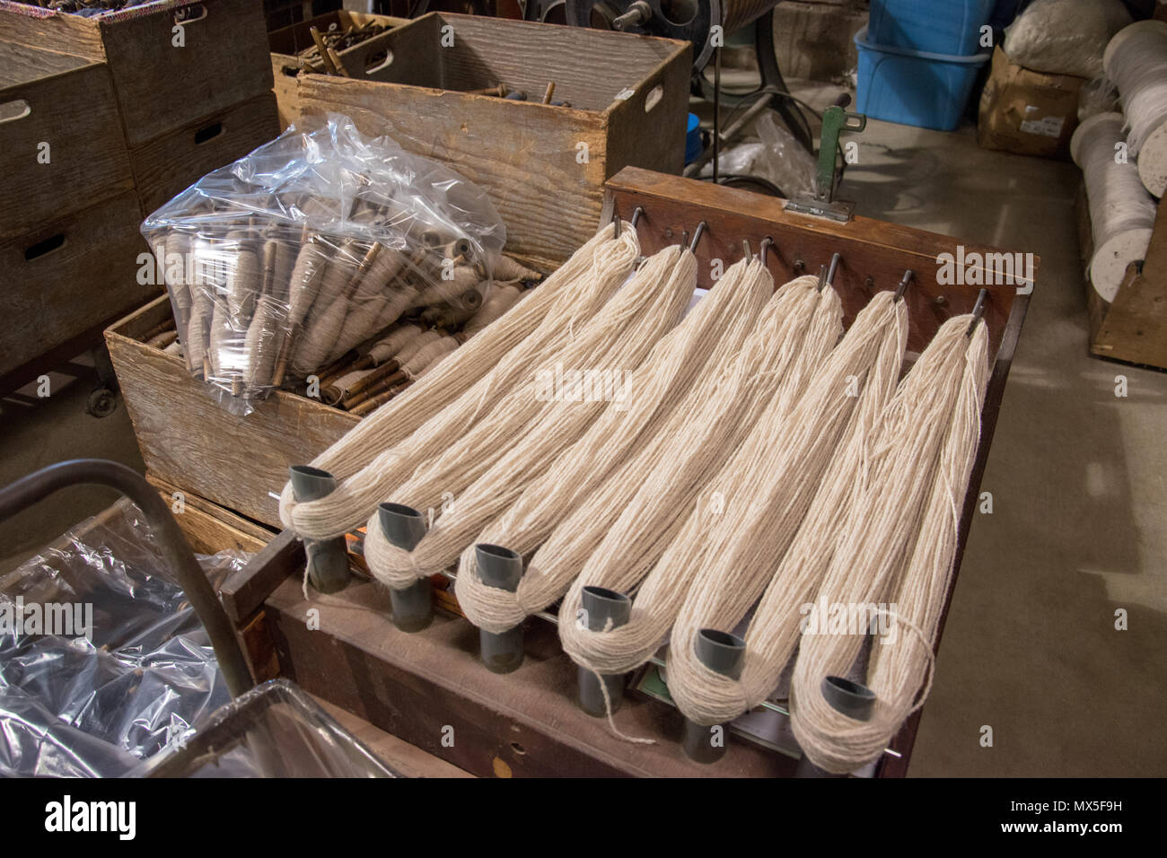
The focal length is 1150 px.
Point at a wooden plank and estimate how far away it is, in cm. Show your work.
Pixel: (479, 696)
Edges: (275, 631), (788, 771)
Apparent size = √((788 - 275)² + (771 - 631)²) = 532 px
True size ≈ 44.9 cm
Depth = focal length · true size / apparent size = 1150 · 44.9 / 532 = 97.1 cm
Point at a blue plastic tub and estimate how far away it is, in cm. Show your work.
Pixel: (914, 84)
Edges: (859, 76), (971, 91)
Apparent size = √((971 - 859)² + (91 - 76)²) = 113 px
True size ≈ 33.8 cm
Depth = focal length · true size / apparent size = 1150 · 33.8 / 113 = 344.0 cm
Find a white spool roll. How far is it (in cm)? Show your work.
Pixel: (1112, 202)
Edges: (1101, 113), (1112, 300)
Apparent size = √((1112 - 1101)² + (300 - 113)²) = 187 px
True size ≈ 38.4 cm
Depth = focal length · true size / apparent size = 1150 · 38.4 / 187 = 236.1 cm
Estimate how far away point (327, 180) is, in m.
1.540
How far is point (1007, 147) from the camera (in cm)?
333.7
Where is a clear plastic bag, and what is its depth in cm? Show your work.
Pixel: (318, 253)
Edges: (171, 299), (489, 201)
Apparent size = √((489 - 171)² + (299 - 201)²) = 333 px
True size ≈ 42.5 cm
Depth = focal length · true size / apparent size = 1150 · 42.5 / 333 = 146.8 cm
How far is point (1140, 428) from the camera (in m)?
2.159
